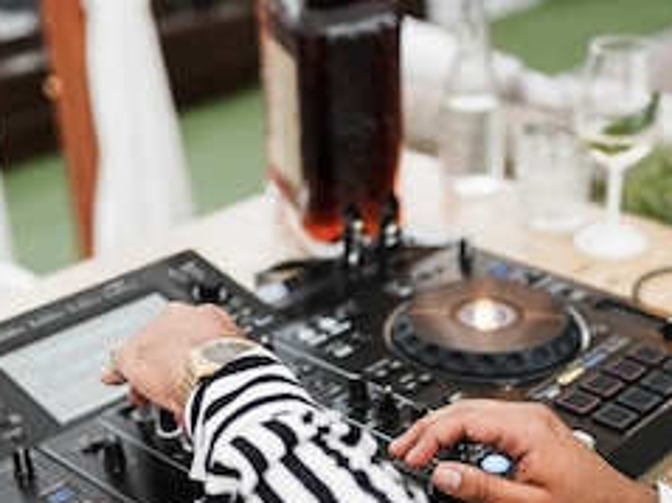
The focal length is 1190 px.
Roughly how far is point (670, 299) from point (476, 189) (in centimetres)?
38

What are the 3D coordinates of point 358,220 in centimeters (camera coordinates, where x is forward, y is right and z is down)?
(126, 2, -3)

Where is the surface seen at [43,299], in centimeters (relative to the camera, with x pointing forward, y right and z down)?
(131, -31, 5)

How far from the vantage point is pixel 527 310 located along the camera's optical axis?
105cm

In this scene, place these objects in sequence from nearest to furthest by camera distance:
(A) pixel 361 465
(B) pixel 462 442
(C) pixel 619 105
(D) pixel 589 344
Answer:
(A) pixel 361 465, (B) pixel 462 442, (D) pixel 589 344, (C) pixel 619 105

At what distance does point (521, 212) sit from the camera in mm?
1499

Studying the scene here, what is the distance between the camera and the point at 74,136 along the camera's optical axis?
9.31ft

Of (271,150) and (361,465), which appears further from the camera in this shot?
(271,150)

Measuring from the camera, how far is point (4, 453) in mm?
914

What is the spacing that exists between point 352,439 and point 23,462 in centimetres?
26

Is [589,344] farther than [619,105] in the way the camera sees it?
No

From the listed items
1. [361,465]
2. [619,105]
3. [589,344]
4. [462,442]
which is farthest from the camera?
[619,105]

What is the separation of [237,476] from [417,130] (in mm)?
1789

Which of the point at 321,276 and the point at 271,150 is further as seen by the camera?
the point at 271,150

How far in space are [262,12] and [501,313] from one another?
0.51 m

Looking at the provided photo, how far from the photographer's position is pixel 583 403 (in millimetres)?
931

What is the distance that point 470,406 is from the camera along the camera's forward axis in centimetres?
83

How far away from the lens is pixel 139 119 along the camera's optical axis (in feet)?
8.98

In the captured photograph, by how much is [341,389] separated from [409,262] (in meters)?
0.28

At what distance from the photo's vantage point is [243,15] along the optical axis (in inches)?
200

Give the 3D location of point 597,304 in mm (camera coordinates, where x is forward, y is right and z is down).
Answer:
(1097, 244, 50)

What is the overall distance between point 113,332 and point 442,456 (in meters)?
0.36

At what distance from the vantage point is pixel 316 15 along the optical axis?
4.22ft
